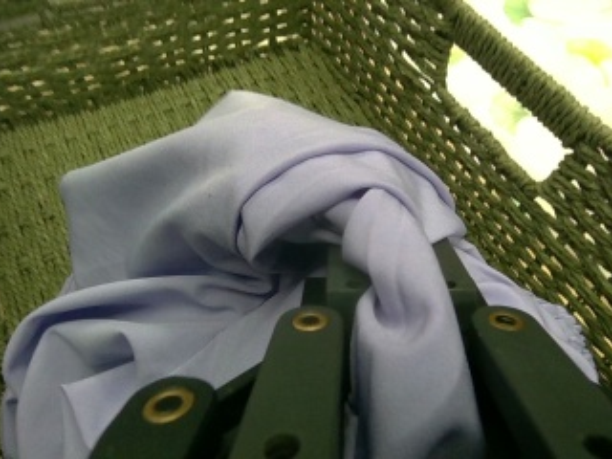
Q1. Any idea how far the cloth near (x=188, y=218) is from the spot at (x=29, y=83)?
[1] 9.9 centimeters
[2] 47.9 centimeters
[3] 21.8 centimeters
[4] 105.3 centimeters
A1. [3]

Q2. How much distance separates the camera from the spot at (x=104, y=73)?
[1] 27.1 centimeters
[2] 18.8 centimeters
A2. [1]

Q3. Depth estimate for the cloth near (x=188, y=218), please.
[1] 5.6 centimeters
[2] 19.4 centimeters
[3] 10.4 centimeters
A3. [3]

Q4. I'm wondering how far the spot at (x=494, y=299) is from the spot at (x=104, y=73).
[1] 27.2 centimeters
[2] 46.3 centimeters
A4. [1]

